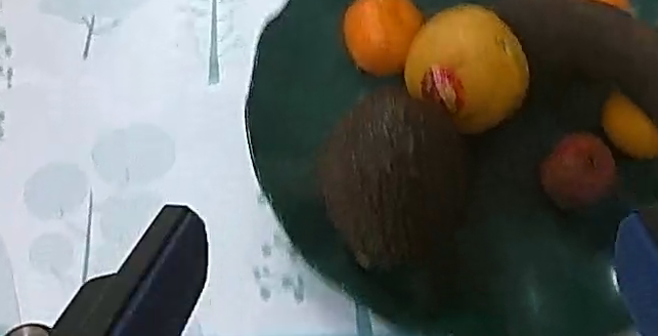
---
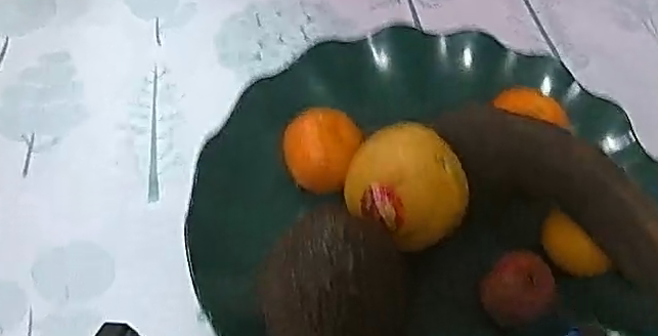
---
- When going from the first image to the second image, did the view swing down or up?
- Up
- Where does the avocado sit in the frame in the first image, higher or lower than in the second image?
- Higher
